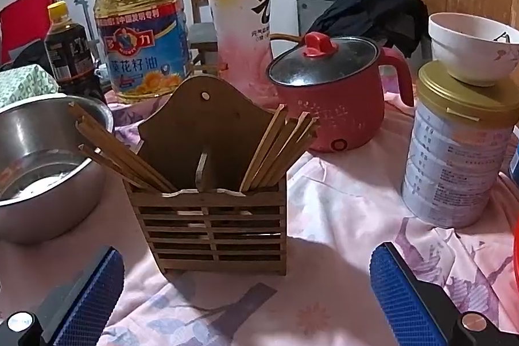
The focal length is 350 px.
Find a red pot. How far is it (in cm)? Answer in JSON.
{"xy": [328, 77], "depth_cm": 43.8}
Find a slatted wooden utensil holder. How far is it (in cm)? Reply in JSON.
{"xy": [204, 137], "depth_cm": 33.6}
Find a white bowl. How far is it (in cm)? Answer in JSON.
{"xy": [477, 49], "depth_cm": 27.4}
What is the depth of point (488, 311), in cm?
26.8
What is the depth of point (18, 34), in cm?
229.3
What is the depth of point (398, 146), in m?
0.503
